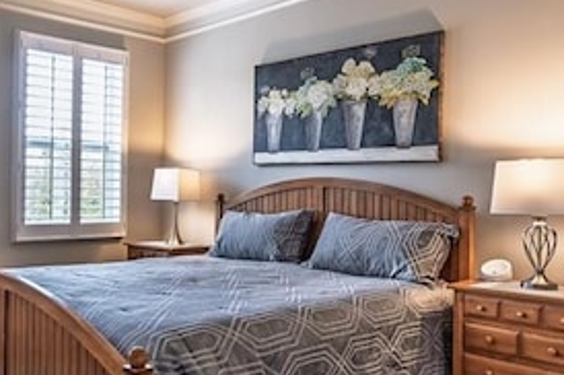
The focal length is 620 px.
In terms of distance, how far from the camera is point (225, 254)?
4280mm

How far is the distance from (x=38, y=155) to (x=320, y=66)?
2274 millimetres

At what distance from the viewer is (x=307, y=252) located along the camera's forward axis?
417cm

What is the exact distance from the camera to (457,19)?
12.2 feet

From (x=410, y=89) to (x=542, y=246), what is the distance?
1.24 metres

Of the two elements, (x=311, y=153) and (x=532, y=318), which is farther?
(x=311, y=153)

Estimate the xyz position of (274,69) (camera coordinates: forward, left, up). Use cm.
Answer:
(466, 7, 88)

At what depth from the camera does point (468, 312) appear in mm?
3050

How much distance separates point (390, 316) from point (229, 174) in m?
2.49

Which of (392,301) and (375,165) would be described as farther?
(375,165)

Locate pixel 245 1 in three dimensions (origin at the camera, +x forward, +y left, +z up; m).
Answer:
(4.94, 0.30, 1.48)

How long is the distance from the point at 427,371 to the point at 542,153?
1.29m

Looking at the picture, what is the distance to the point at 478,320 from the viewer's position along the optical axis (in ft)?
9.88

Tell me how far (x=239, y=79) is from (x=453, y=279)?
2.39 metres

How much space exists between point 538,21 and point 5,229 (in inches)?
151

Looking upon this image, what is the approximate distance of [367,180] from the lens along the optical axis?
4.12m

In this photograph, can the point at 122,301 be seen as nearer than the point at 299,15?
Yes

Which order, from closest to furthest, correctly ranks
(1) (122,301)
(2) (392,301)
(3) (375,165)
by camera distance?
(1) (122,301)
(2) (392,301)
(3) (375,165)

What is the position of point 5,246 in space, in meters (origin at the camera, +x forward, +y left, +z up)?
(4.57, 2.12, -0.45)

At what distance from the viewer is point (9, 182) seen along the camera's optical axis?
15.0ft

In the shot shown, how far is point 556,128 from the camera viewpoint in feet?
10.9

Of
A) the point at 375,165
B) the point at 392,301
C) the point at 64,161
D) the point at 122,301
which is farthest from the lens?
the point at 64,161

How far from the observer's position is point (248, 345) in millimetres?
2243
